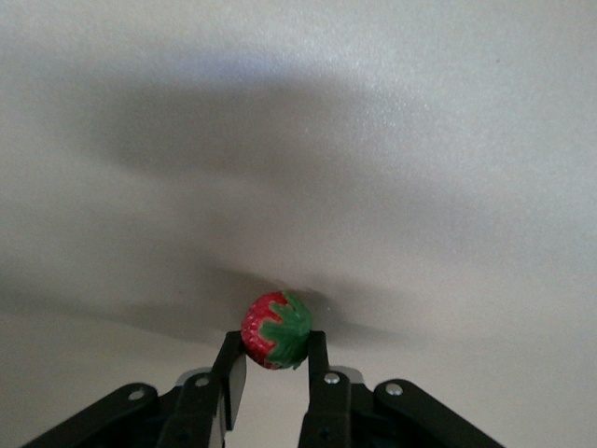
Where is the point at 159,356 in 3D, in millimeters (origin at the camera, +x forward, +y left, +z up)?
(161, 64, -59)

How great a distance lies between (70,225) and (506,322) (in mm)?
188

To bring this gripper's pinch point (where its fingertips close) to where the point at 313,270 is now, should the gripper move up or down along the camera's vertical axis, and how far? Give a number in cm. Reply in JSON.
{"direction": "up", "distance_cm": 4.1}

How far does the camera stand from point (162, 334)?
0.518 ft

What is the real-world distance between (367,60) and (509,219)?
0.274ft

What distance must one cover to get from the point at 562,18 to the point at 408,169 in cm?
7.0

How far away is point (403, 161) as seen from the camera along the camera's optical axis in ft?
0.444

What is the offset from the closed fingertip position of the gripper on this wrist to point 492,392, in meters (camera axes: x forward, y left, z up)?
(0.006, -0.102, -0.020)

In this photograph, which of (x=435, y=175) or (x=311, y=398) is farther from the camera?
(x=435, y=175)

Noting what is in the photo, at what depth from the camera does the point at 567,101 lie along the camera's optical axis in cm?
12.9

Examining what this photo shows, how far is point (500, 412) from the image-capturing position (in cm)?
17.4

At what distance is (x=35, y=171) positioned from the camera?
13.4 cm

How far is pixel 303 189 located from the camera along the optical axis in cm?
13.8

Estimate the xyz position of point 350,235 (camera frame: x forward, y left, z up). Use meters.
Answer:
(0.144, -0.020, -0.004)

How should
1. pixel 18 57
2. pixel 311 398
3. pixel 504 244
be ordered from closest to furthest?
1. pixel 311 398
2. pixel 18 57
3. pixel 504 244

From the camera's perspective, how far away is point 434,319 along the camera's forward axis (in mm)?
157

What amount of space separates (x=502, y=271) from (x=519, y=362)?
1.94 inches

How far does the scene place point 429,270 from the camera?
149 millimetres

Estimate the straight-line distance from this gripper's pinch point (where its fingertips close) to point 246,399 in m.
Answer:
0.029

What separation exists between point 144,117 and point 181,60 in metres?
0.024

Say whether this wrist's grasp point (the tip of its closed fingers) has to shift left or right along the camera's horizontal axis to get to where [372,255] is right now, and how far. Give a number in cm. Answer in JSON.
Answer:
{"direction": "right", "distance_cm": 4.0}

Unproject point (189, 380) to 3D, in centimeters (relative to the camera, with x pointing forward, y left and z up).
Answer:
(12.1, 3.8, -5.2)

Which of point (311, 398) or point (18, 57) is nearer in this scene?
point (311, 398)

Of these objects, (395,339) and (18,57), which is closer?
(18,57)

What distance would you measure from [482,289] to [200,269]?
11.9cm

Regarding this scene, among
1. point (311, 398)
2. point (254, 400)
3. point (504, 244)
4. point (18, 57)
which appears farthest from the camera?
point (254, 400)

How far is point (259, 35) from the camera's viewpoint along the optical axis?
121mm
